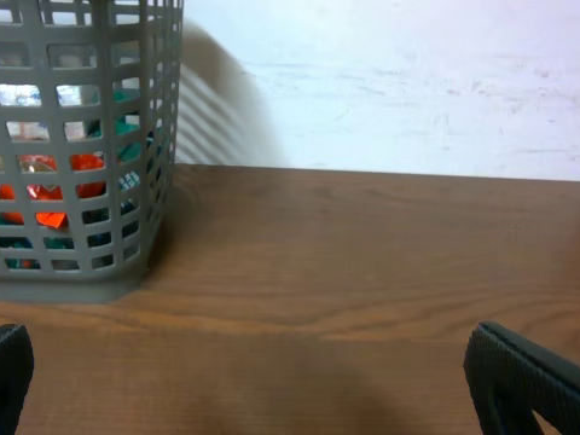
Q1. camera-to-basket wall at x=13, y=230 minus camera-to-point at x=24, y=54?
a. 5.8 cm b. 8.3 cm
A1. a. 5.8 cm

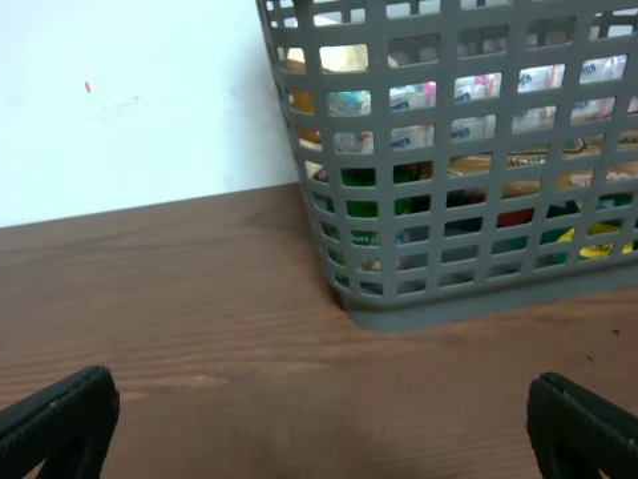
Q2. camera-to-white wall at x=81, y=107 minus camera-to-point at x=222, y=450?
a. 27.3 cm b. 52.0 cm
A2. a. 27.3 cm

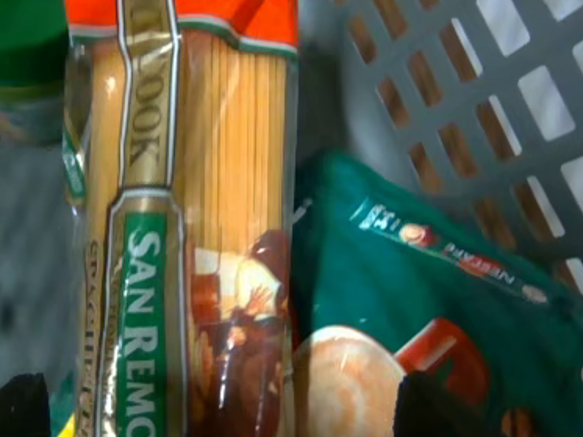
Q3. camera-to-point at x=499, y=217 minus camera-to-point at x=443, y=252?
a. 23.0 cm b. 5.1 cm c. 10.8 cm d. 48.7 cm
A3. b. 5.1 cm

